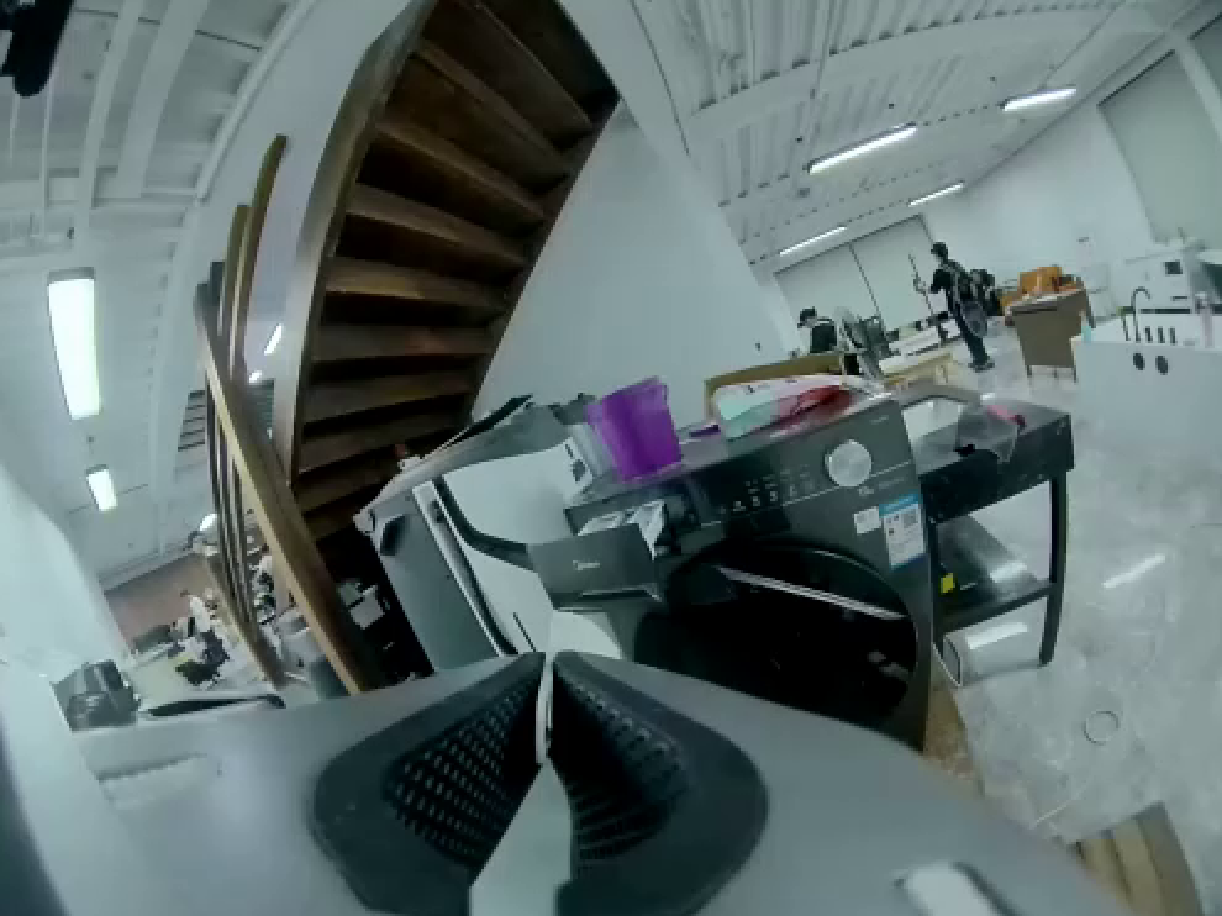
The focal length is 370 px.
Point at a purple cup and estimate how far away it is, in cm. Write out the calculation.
Location: (633, 428)
Edge pixels: (600, 443), (673, 419)
Apparent size = √((673 - 600)² + (443 - 419)²) = 77 px
Physical size ≈ 14.8 cm
Depth = focal length · physical size / apparent size = 370 · 14.8 / 77 = 71.1 cm
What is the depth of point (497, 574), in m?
0.967
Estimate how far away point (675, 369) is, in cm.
194.2
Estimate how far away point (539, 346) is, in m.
2.113
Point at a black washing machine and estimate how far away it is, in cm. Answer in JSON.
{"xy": [813, 566], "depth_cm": 48.5}
